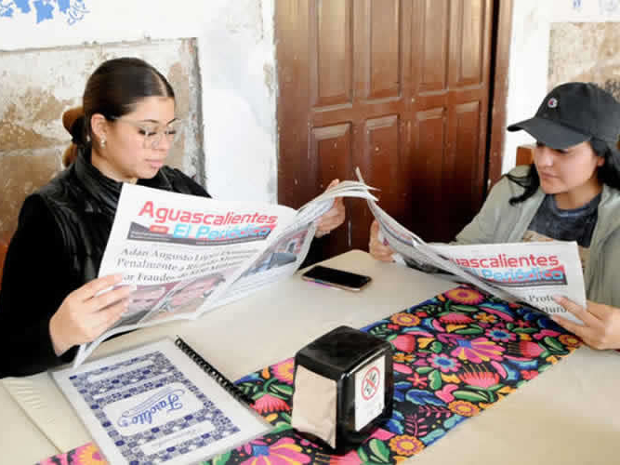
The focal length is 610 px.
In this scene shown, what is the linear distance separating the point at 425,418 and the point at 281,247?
516 millimetres

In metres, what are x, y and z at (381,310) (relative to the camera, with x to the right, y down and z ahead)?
(0.14, 0.15, 1.16)

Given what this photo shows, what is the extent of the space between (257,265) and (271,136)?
40.8 inches

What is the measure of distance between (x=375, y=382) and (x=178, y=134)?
1.34 meters

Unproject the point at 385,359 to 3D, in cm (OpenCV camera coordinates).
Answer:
(10, 17, 80)

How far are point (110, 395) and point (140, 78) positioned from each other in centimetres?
60

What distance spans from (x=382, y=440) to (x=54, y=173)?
123cm

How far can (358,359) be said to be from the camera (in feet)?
2.46

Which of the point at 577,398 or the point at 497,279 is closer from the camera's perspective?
the point at 577,398

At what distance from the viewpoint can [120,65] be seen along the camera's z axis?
1179 mm

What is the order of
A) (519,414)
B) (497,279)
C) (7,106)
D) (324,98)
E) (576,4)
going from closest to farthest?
(519,414)
(497,279)
(7,106)
(324,98)
(576,4)

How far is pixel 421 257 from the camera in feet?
4.11

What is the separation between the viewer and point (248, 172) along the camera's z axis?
2.12 meters

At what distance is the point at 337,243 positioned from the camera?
252 centimetres

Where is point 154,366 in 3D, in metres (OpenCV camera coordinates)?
(-0.24, 0.21, 0.97)

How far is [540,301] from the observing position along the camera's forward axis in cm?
106

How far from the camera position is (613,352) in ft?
3.28

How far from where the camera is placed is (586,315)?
3.27 feet

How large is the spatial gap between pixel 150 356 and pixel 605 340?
737 mm

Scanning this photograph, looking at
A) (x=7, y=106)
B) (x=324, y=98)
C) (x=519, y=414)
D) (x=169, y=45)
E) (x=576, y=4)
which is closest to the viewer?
(x=519, y=414)

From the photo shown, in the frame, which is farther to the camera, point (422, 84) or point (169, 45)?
point (422, 84)

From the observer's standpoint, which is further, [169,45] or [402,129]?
[402,129]

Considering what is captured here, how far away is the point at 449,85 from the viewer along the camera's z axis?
2828 millimetres
